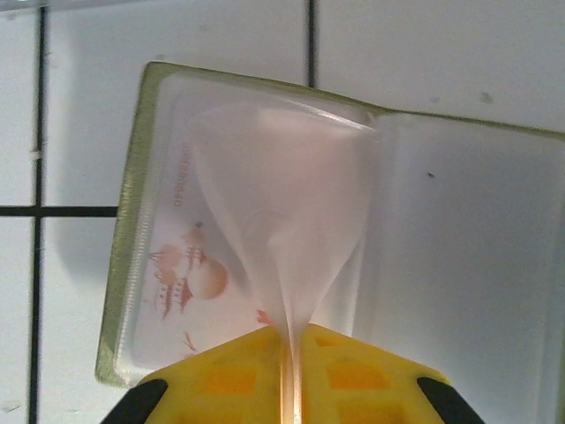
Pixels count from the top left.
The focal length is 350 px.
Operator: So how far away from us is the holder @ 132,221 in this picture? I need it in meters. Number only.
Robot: 0.120
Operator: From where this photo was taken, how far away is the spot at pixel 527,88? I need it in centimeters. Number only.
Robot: 12.3
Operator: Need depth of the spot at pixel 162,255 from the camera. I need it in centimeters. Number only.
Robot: 11.8
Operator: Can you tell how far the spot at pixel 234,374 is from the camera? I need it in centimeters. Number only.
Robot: 7.0
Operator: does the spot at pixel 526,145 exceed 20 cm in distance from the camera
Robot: Nope
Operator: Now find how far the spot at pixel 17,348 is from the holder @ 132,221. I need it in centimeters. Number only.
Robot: 6.5
